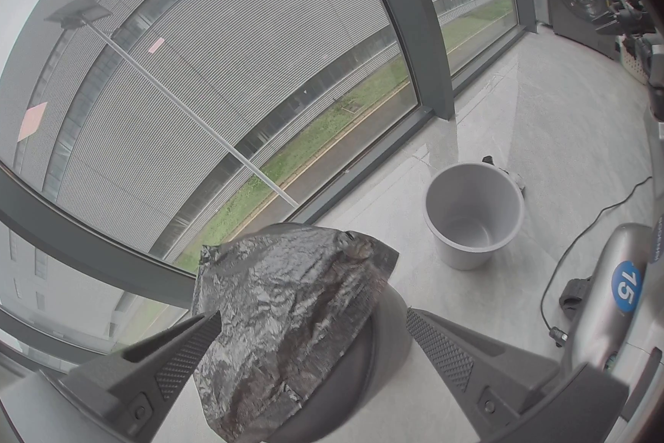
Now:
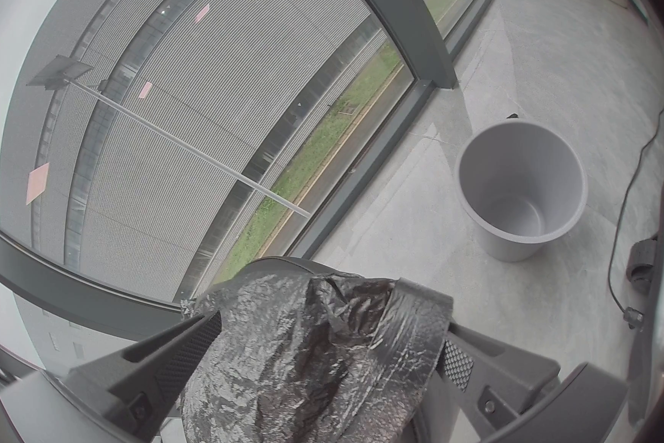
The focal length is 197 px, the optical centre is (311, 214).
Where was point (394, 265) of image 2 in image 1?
hidden
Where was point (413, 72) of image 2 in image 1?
[418, 95]
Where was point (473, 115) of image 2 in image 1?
[461, 148]
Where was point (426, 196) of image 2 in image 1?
[402, 205]
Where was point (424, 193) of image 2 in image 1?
[401, 202]
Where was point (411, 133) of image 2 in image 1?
[403, 150]
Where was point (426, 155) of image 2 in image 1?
[411, 171]
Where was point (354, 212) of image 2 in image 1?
[340, 206]
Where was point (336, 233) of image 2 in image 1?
[321, 220]
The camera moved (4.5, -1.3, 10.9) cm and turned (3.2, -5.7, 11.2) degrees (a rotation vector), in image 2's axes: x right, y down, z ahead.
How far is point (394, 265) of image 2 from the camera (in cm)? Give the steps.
Same point in image 1: hidden, so can't triangulate
Depth ≈ 54.1 cm
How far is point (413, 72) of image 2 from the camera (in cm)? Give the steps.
Same point in image 1: (418, 95)
Lens distortion: too large to triangulate
Depth ≈ 65.4 cm
